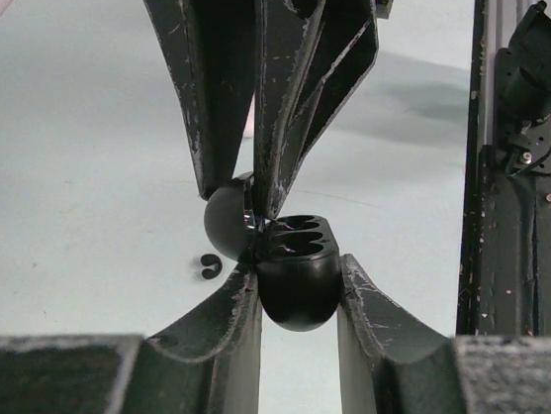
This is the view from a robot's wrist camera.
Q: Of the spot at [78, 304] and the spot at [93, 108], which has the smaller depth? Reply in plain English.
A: The spot at [78, 304] is closer.
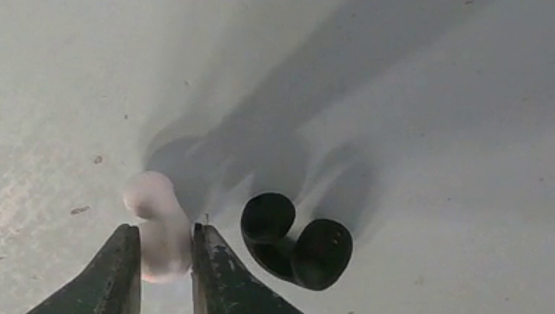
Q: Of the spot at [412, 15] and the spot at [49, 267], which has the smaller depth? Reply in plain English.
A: The spot at [412, 15] is closer.
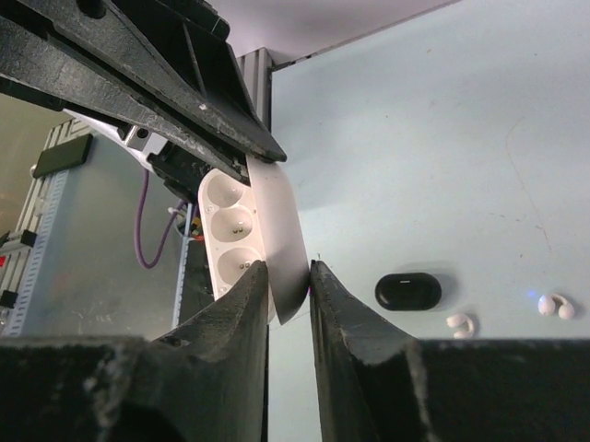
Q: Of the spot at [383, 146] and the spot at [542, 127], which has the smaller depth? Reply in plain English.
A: The spot at [542, 127] is closer.
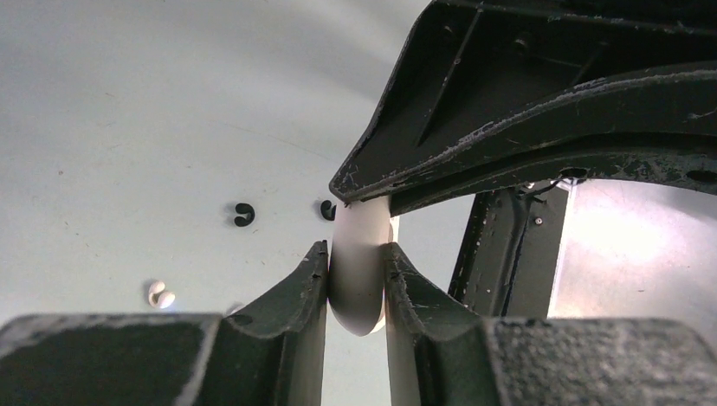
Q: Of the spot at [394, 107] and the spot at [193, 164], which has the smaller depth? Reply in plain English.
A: The spot at [394, 107] is closer.
